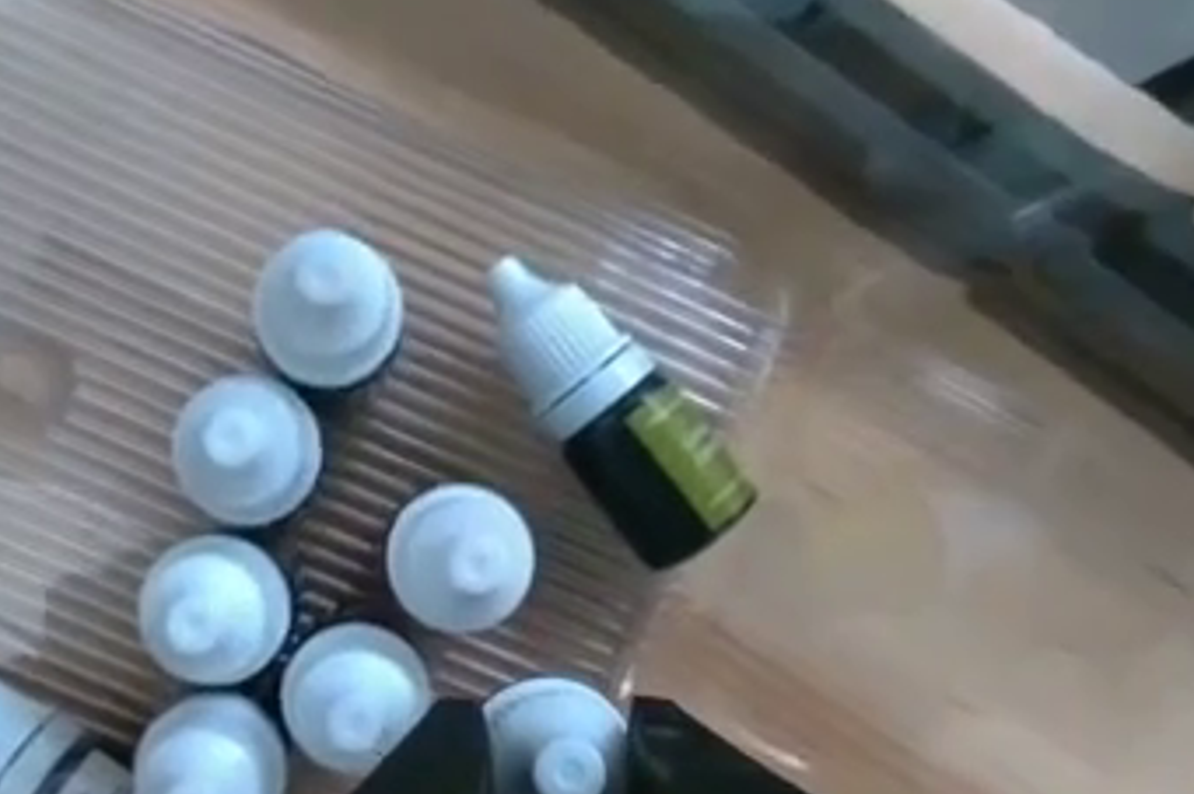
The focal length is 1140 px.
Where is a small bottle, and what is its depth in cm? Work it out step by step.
Pixel: (642, 445)
Edges: (502, 265), (712, 540)
Span in pixels = √((712 - 502)² + (540 - 265)²) = 346 px
Real span ≈ 4.6 cm
Depth = focal length × real span / span in pixels = 1140 × 4.6 / 346 = 15.2 cm
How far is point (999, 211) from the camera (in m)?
0.17
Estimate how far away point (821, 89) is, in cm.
16.8
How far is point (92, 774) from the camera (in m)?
0.15
